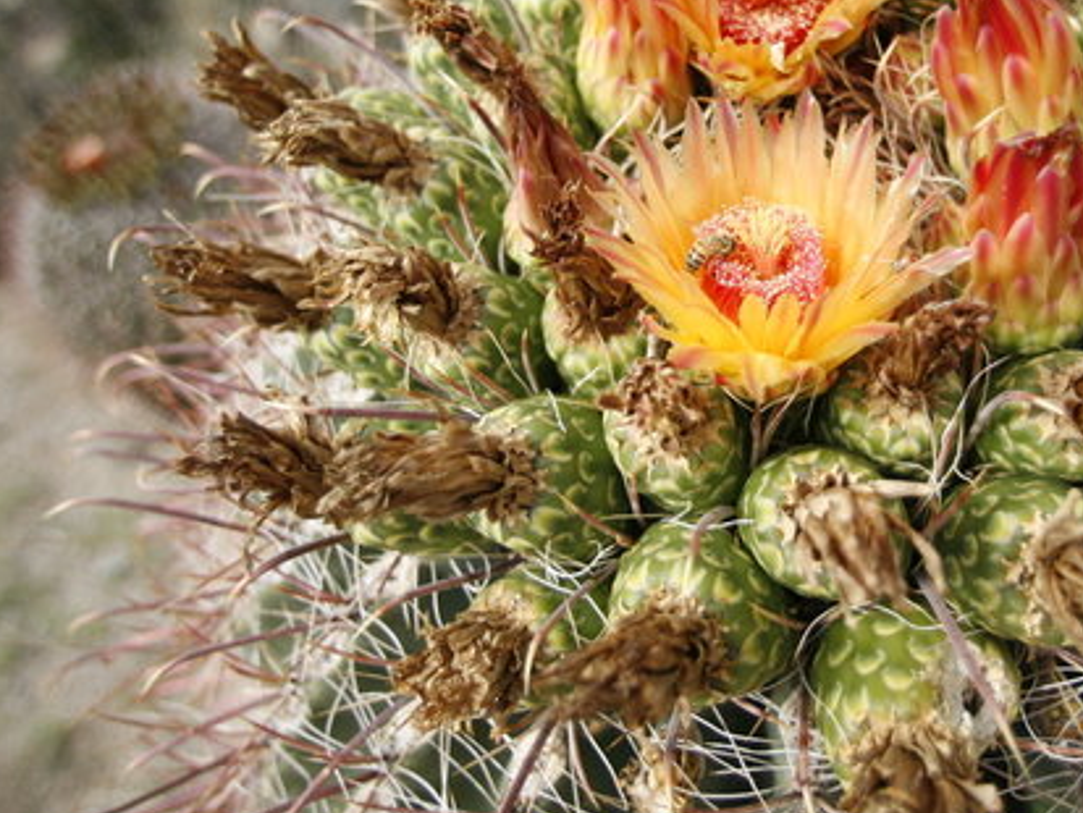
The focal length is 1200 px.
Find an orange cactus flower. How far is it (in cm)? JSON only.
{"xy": [767, 245], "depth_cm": 21.7}
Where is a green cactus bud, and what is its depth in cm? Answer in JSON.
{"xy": [908, 751], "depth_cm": 18.3}
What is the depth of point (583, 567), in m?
0.22
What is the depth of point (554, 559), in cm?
21.9
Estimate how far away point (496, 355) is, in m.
0.24
